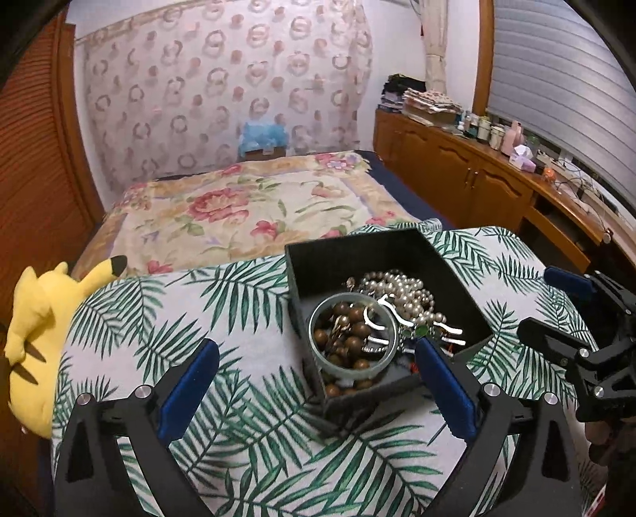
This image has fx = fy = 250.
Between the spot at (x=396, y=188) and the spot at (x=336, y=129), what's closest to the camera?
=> spot at (x=396, y=188)
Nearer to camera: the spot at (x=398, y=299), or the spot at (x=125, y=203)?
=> spot at (x=398, y=299)
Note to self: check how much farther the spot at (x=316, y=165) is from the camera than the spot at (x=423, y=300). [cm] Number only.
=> 98.6
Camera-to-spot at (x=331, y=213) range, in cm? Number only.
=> 85.9
